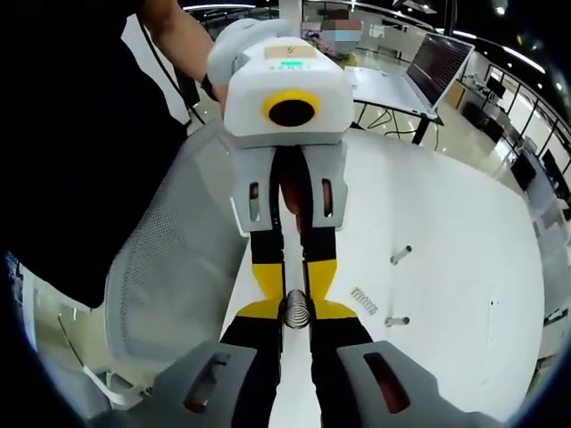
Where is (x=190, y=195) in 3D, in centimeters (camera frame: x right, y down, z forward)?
(-17.3, -3.7, 28.1)

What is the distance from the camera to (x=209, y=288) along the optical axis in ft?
1.01

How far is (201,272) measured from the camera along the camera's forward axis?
0.31 metres

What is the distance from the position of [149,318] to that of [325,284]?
0.26 metres

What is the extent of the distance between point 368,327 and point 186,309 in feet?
0.97

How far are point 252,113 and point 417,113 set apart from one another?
45.3 cm

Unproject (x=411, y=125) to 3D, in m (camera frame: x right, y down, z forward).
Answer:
(1.470, -1.158, 1.821)

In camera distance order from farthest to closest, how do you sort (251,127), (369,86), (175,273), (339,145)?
1. (369,86)
2. (175,273)
3. (339,145)
4. (251,127)

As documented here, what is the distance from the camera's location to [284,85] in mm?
68

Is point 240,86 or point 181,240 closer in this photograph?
point 240,86

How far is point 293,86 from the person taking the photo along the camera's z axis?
0.224 ft

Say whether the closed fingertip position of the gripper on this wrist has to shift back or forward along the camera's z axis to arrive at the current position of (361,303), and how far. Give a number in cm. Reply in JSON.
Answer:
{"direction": "forward", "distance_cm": 14.0}

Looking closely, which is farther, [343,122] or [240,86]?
[343,122]

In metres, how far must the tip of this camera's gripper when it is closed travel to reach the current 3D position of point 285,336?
0.17

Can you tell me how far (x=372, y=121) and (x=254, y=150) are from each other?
6.802ft

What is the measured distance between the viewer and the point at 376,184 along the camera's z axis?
0.39 meters

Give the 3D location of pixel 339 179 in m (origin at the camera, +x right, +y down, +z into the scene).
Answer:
(0.032, -0.027, 0.127)

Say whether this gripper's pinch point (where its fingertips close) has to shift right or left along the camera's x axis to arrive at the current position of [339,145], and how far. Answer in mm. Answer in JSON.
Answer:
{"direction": "right", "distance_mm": 28}

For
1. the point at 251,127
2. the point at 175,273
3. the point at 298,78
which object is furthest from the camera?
the point at 175,273

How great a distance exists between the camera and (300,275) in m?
0.29

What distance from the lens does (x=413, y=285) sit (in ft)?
0.90

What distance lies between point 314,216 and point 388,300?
243 mm

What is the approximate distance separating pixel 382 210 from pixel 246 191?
31.2cm

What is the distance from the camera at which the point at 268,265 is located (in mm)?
123

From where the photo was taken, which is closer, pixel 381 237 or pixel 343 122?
pixel 343 122

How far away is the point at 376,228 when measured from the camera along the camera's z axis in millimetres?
334

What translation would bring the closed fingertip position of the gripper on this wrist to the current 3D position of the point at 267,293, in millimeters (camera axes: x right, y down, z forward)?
(-23, -9, -2)
